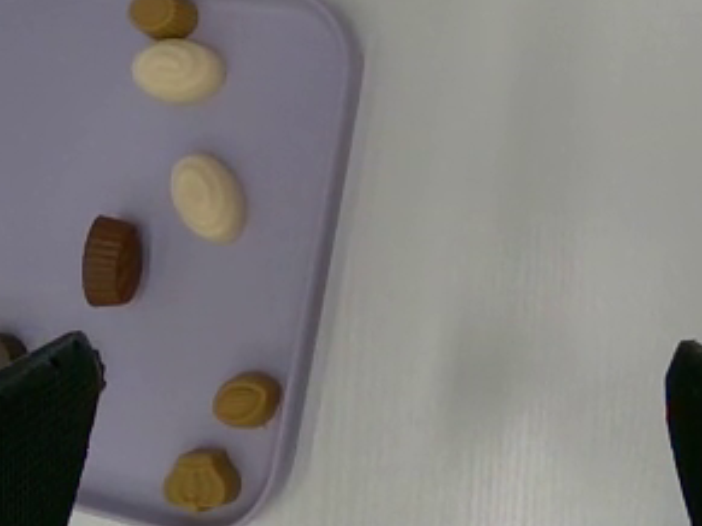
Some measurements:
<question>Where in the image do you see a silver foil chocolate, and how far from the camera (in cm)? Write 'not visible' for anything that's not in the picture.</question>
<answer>not visible</answer>
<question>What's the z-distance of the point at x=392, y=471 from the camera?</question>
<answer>approx. 35.8 centimeters</answer>
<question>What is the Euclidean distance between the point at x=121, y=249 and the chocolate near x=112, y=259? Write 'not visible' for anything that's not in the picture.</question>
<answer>approx. 0.6 centimeters</answer>
